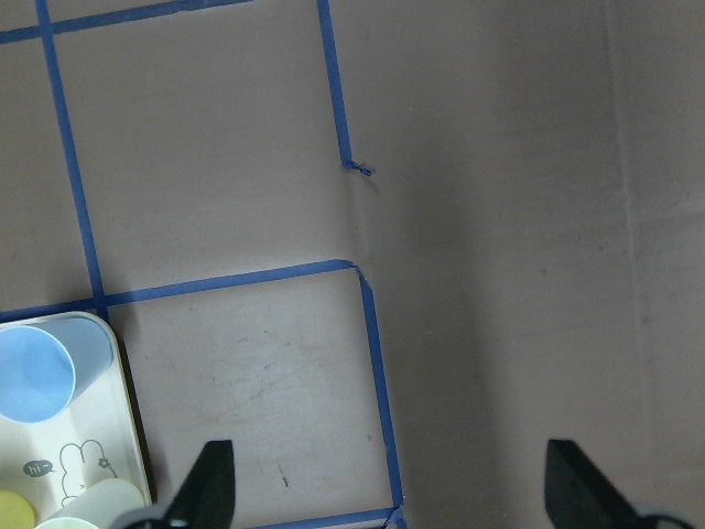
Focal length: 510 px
What's the straight-line gap from fingertip to the cup @ (52, 358)? Tell me briefly.

About 41.4 centimetres from the cup @ (52, 358).

